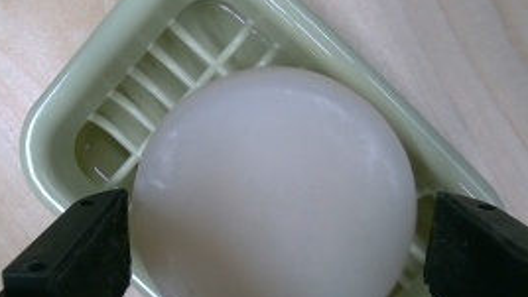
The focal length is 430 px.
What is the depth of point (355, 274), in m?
0.09
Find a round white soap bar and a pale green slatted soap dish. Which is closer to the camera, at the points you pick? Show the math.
Round white soap bar: at (272, 215), depth ~ 9.0 cm
Pale green slatted soap dish: at (205, 20), depth ~ 12.9 cm
Compare the depths: 9.0 < 12.9
Closer to the camera: round white soap bar
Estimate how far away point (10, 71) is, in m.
0.14
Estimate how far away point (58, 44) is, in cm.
13.9
